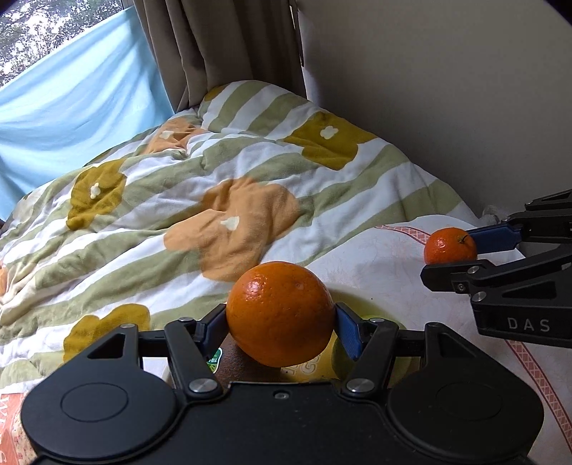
- width of the mandarin near [281, 313] in scene: 5.5 centimeters
- the mandarin near [281, 313] z distance from camera: 12.0 centimeters
